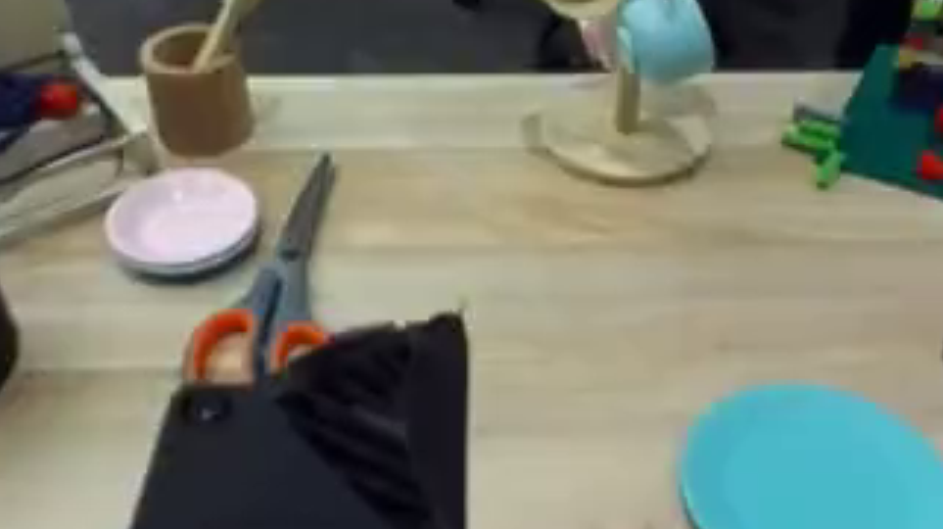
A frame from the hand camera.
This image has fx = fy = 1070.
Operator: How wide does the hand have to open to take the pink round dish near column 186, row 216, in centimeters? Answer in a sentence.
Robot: The pink round dish near column 186, row 216 is approximately 8.0 cm in width.
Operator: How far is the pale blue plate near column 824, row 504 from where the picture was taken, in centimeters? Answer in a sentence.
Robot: The z-distance from the camera to the pale blue plate near column 824, row 504 is 44.8 cm.
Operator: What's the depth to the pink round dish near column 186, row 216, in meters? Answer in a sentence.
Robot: The distance from the camera to the pink round dish near column 186, row 216 is 0.586 m.
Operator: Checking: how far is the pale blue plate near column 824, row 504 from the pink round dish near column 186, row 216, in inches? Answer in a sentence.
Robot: The actual distance between the pale blue plate near column 824, row 504 and the pink round dish near column 186, row 216 is close to 14.0 in.
